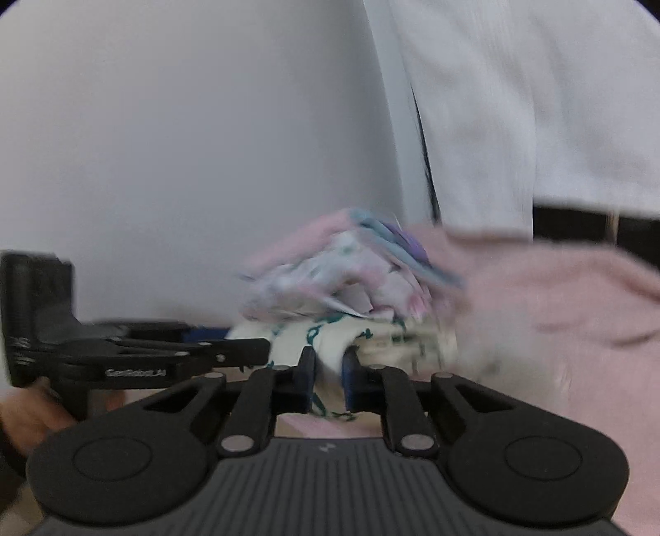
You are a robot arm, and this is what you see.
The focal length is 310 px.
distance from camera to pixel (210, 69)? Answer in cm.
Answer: From the lens, pixel (210, 69) is about 30 cm away.
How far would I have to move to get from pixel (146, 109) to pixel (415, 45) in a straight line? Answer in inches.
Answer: Between pixel (146, 109) and pixel (415, 45), the distance is 13 in.
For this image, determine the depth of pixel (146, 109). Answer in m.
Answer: The distance between the lens and pixel (146, 109) is 0.27 m.
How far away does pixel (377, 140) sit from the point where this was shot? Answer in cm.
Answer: From where the picture was taken, pixel (377, 140) is about 54 cm away.
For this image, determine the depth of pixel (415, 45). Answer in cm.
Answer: Pixel (415, 45) is at a depth of 29 cm.
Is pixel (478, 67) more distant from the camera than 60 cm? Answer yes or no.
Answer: no
